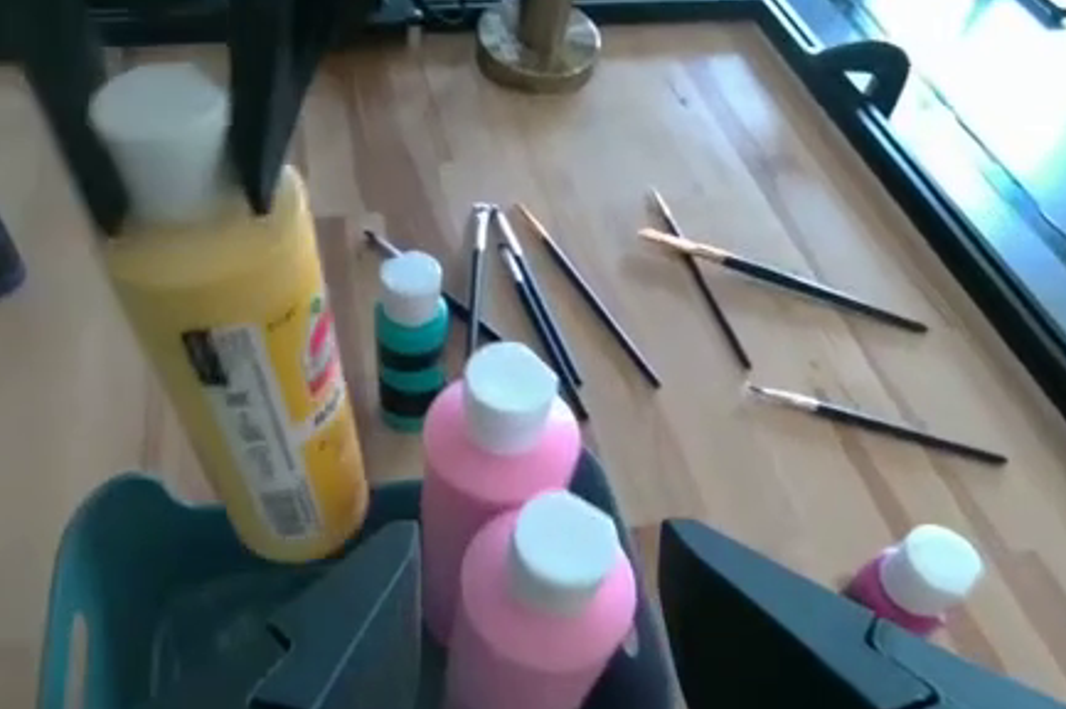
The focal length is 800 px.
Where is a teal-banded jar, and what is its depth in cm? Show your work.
Location: (409, 311)
Opposite edges: (377, 340), (444, 340)
Apparent size = 444 - 377 = 67 px
Actual size ≈ 3.1 cm
Depth = focal length × actual size / apparent size = 800 × 3.1 / 67 = 37.0 cm
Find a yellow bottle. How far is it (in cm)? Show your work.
Location: (212, 267)
Opposite edges: (136, 332), (324, 293)
Apparent size = √((324 - 136)² + (332 - 293)²) = 192 px
Actual size ≈ 4.4 cm
Depth = focal length × actual size / apparent size = 800 × 4.4 / 192 = 18.3 cm
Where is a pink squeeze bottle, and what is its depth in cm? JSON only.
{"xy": [914, 582], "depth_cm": 28.0}
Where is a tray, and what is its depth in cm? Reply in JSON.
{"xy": [158, 579], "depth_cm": 33.5}
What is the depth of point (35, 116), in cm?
55.5
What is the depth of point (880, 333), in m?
0.484
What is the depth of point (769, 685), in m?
0.075
